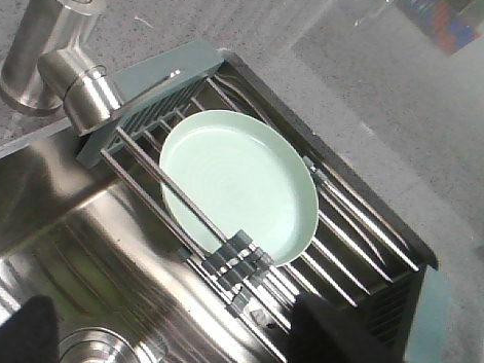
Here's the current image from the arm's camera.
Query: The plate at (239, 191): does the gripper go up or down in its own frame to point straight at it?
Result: Down.
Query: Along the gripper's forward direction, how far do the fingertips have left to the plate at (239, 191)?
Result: Approximately 41.0 cm.
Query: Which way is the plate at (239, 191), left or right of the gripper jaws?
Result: Right.
